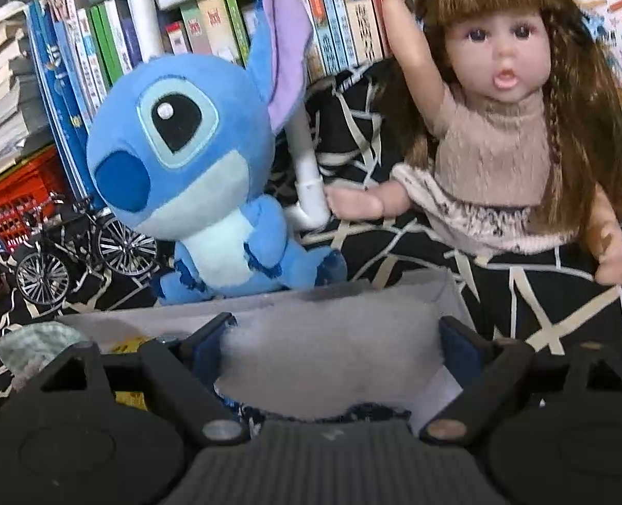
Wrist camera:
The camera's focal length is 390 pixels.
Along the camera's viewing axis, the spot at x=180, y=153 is 205 millimetres out.
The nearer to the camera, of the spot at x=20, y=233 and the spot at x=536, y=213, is the spot at x=536, y=213.
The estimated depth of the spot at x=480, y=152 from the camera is 236 millimetres.
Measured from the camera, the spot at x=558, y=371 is 78 millimetres away.
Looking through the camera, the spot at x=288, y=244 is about 259 millimetres away.
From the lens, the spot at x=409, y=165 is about 302 millimetres away.
